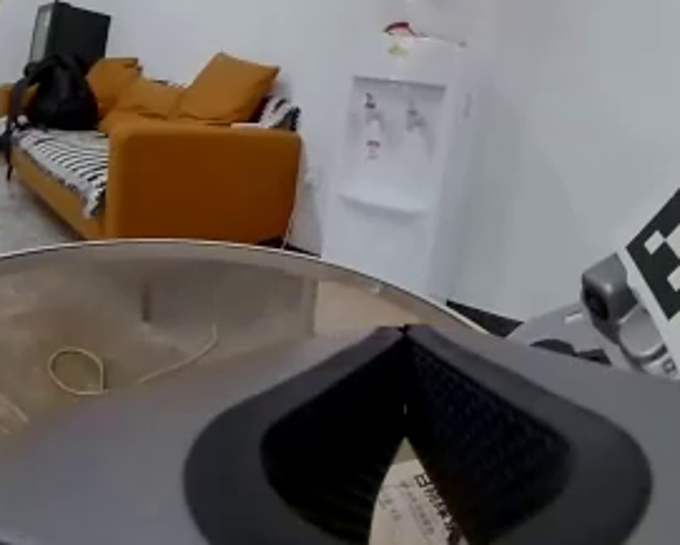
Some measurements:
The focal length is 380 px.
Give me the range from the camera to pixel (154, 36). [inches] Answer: 71.1
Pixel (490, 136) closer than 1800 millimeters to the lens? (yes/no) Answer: Yes.
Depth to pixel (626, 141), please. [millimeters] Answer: 811
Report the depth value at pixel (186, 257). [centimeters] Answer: 53.5
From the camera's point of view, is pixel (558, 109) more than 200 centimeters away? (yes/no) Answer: No.
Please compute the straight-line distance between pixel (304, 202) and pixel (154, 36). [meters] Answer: 1.432
